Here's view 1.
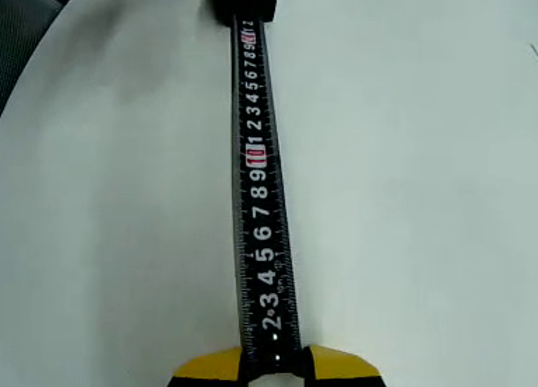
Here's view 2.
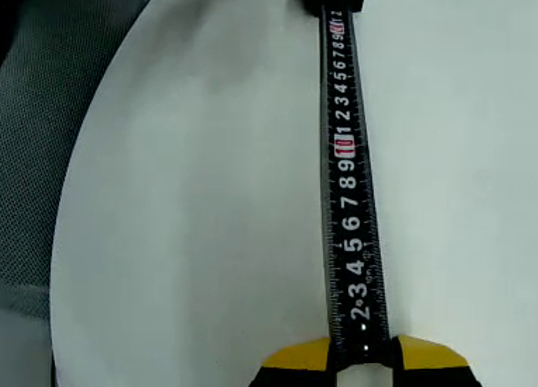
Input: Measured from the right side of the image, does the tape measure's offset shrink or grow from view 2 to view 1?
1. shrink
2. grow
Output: 2
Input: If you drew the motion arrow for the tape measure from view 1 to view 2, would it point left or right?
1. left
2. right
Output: 2
